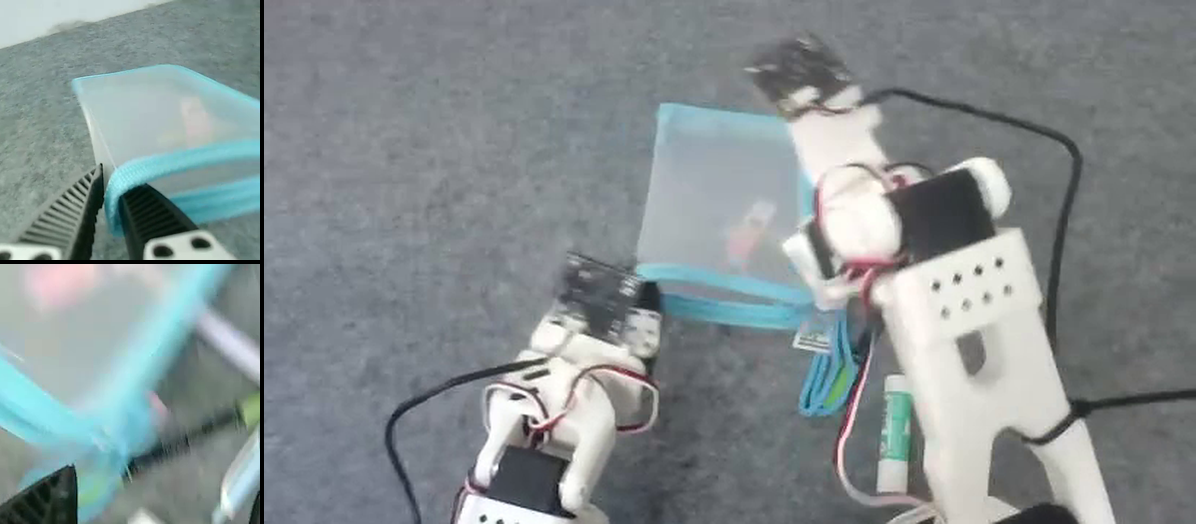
The spot at pixel (74, 408) has a depth from the camera of 264 mm.
The spot at pixel (9, 344) has a depth from the camera of 261 mm.
Checking the spot at pixel (201, 521) against the spot at pixel (27, 509), the farther from the camera turns out to be the spot at pixel (201, 521).
The distance between the lens and the spot at pixel (138, 330) is 265 mm.
Along the camera's viewing axis, the spot at pixel (87, 293) is 263 mm out.
From the look of it, the spot at pixel (101, 359) is 264 mm from the camera.
From the spot at pixel (138, 330) to the spot at pixel (87, 293) it is 34 mm.
